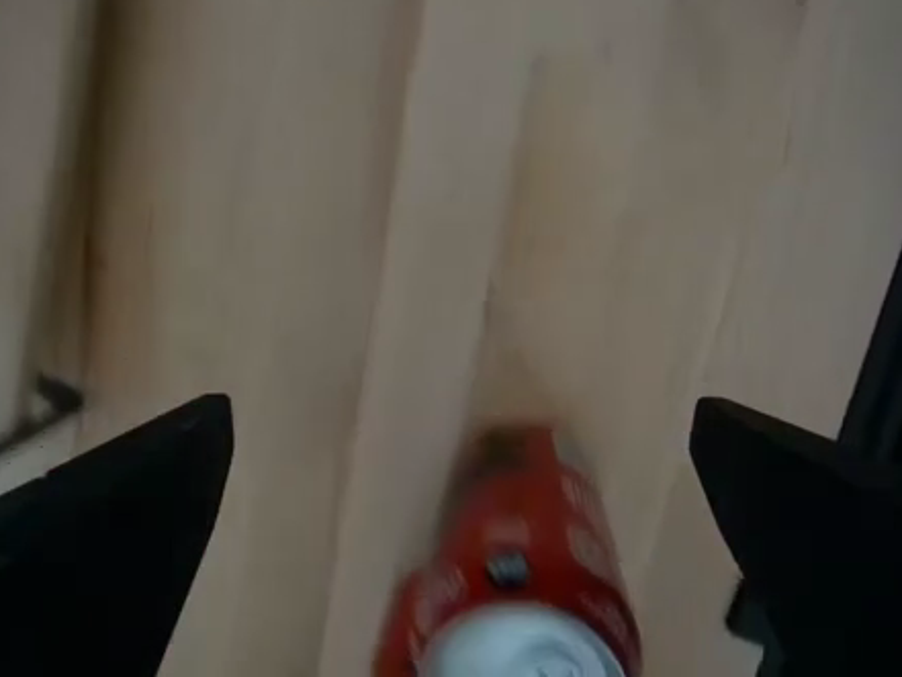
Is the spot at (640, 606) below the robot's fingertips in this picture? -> yes
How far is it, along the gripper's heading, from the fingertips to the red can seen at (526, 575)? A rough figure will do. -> 0.05 m
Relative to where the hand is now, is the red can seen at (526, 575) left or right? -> right
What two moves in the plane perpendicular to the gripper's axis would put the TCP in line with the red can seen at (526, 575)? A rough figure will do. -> right: 0.02 m / down: 0.07 m
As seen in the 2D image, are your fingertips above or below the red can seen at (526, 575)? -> above
